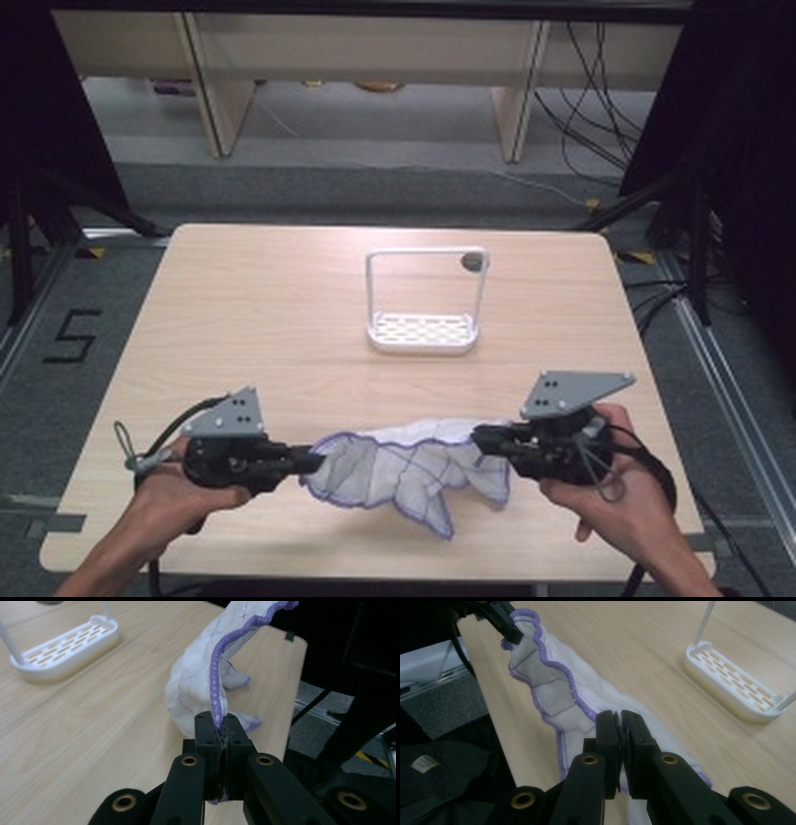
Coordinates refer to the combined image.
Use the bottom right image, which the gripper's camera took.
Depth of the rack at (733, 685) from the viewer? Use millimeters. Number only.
312
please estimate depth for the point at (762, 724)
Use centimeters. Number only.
28.7
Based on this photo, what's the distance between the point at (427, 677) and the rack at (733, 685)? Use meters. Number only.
1.552
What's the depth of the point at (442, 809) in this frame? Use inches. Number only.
11.3
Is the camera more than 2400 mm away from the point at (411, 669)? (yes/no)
no
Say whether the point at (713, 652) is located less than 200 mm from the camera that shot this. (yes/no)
no
